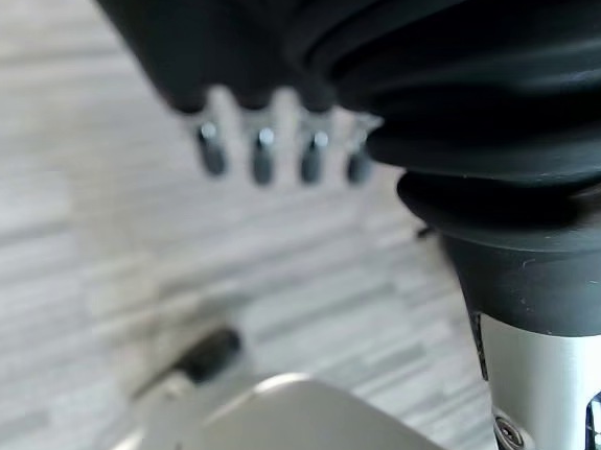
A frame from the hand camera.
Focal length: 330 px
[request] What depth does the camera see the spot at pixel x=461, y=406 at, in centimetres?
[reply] 63 cm
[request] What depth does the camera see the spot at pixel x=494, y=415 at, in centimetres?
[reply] 13 cm
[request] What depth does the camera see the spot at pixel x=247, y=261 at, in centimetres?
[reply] 59 cm
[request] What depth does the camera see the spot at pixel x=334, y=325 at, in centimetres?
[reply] 60 cm
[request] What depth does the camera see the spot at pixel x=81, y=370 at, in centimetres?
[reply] 48 cm
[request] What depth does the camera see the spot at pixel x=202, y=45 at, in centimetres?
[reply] 9 cm
